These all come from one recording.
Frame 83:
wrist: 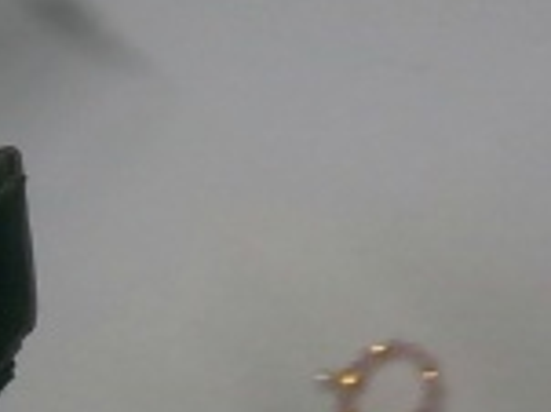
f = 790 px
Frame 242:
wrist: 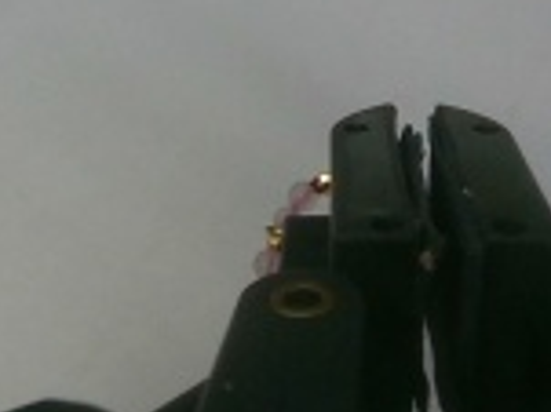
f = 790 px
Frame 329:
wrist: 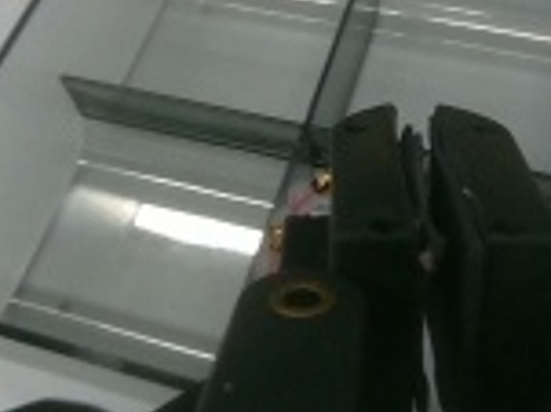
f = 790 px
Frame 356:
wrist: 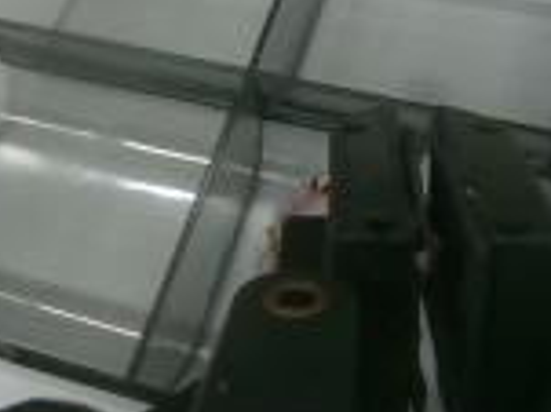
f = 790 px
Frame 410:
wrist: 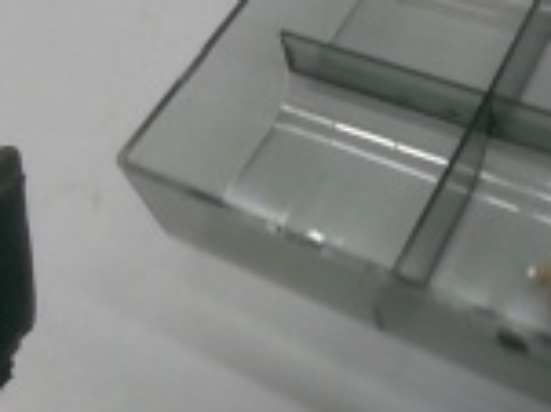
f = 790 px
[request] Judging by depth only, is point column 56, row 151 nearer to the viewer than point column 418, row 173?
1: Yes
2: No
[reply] 2
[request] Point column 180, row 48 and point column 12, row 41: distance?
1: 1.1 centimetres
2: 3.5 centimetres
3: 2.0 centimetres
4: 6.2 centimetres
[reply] 4
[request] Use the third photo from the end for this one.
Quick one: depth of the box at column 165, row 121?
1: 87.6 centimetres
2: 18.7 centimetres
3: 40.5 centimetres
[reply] 2
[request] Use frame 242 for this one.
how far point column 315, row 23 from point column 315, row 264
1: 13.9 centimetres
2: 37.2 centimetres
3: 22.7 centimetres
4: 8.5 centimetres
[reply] 1
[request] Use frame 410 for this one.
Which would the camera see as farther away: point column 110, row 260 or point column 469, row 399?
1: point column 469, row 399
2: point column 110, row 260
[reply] 2
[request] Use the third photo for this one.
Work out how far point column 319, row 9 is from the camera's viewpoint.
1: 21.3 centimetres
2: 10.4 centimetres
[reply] 1
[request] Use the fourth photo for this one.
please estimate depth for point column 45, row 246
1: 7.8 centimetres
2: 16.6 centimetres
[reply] 2
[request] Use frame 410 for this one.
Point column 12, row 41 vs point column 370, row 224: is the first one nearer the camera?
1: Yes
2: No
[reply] 2
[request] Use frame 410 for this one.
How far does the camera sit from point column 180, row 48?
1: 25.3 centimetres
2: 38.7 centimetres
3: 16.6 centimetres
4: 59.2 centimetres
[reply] 1
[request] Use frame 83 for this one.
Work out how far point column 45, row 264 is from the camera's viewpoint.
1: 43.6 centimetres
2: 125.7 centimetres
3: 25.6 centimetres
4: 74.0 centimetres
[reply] 3
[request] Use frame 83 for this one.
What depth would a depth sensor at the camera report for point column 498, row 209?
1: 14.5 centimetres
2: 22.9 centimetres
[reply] 2
